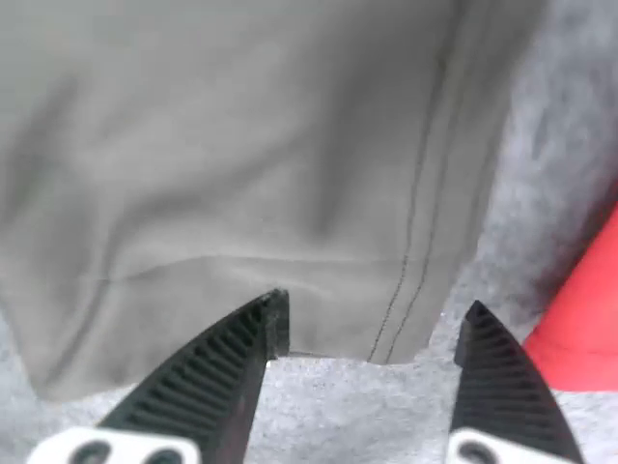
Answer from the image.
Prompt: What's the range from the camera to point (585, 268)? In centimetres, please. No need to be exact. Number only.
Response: 15

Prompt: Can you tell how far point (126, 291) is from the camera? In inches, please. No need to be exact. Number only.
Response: 7

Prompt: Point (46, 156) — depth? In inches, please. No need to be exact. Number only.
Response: 6

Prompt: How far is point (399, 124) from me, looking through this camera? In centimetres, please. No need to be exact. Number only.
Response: 14

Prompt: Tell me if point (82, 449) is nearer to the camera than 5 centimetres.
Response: No

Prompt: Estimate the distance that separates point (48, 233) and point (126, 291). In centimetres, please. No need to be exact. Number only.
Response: 4

